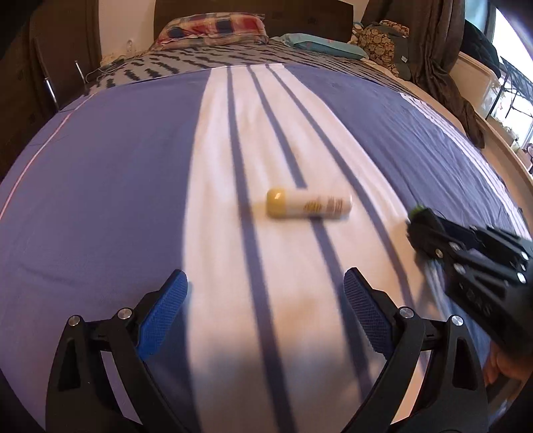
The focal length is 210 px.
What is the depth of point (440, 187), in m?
0.203
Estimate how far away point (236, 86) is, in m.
0.331
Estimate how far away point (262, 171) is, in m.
0.188
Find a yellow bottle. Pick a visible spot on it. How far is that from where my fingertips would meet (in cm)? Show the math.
Where the fingertips would meet: pixel (266, 268), depth ~ 13.1 cm
Yellow bottle: pixel (283, 203), depth ~ 14.9 cm
Forward = object depth - fingertip depth = 14.9 - 13.1 = 1.8 cm
Right of the fingertips ~ 1.2 cm
Down from the fingertips ~ -4.3 cm
Total distance = sqrt(forward**2 + right**2 + down**2) = sqrt(1.8**2 + 1.2**2 + (-4.3)**2) = 4.8 cm
